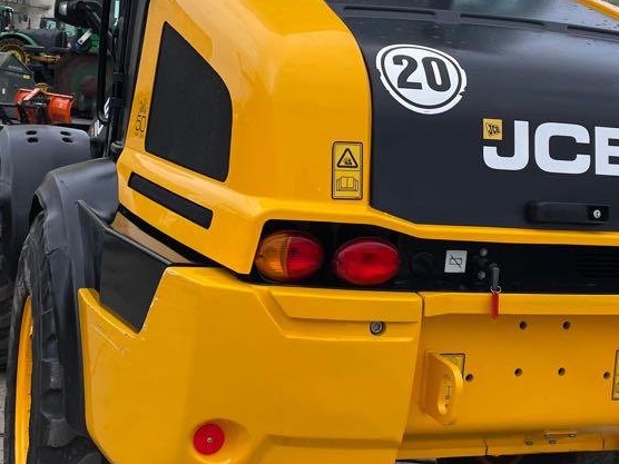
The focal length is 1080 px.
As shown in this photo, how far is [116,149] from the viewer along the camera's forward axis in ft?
11.4

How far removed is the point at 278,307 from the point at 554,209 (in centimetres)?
68

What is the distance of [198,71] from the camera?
2.58 metres

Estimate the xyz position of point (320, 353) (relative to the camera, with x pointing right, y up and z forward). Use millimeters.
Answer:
(22, -249, 2254)

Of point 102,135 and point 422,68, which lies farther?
point 102,135

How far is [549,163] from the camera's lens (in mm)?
2465

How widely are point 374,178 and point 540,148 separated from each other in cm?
42

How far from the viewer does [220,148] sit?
241cm

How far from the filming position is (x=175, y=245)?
249 centimetres

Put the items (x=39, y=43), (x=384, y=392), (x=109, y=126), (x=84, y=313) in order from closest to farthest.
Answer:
1. (x=384, y=392)
2. (x=84, y=313)
3. (x=109, y=126)
4. (x=39, y=43)

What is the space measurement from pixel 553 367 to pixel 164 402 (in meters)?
0.90

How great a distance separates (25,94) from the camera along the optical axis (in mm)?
13115

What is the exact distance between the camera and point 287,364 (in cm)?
225

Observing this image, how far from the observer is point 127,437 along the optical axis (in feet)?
7.99

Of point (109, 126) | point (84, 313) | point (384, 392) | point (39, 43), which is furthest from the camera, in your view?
point (39, 43)

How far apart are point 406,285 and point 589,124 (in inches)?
23.4

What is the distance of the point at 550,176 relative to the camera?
2.47m

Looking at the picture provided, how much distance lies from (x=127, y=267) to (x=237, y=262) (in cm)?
39

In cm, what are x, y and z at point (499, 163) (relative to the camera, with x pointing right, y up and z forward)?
(43, 16, 243)

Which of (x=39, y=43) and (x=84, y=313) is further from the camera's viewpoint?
(x=39, y=43)

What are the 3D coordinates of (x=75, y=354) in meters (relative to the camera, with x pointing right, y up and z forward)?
(-0.60, -0.31, 2.79)

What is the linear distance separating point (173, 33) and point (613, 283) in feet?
4.13

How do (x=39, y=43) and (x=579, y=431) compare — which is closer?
(x=579, y=431)
